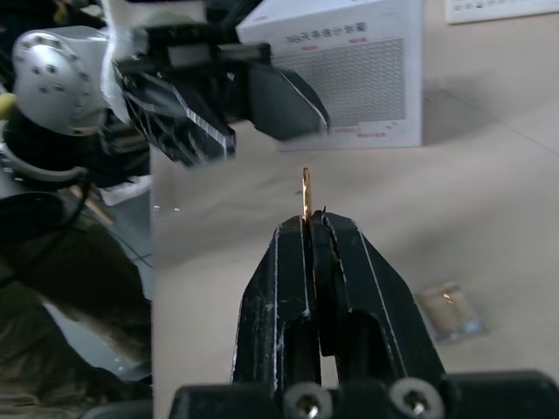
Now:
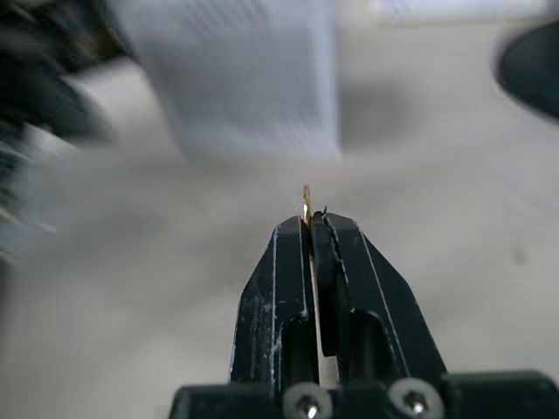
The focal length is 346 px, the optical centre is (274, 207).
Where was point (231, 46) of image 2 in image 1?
[330, 58]
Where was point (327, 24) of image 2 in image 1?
[417, 37]
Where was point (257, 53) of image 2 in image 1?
[353, 63]
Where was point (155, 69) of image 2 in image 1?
hidden
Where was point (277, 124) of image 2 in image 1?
[367, 122]
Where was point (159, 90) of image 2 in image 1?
hidden
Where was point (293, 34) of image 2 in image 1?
[387, 46]
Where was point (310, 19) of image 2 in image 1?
[403, 33]
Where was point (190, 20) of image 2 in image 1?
[297, 39]
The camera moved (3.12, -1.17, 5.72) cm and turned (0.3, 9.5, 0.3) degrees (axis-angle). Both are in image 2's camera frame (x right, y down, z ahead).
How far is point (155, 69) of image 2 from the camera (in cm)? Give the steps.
Same point in image 1: hidden, so can't triangulate
Depth by eye ≈ 30.1 cm
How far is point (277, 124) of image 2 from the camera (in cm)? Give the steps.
Same point in image 1: (367, 122)
Lens distortion: small
Without the rotation = (367, 122) rotated by (-0.3, -9.5, -0.3) degrees = (307, 126)
Disparity in x = 307 - 277 = 30 px
Pixels from centre = 307 - 274 = 33 px
Depth = (focal length * move right - pixels from centre * move ahead) / disparity = (346 * 3.12 - 33 * 5.72) / 30 = (1079.52 - 188.76) / 30 = 890.76 / 30 = 29.7 cm
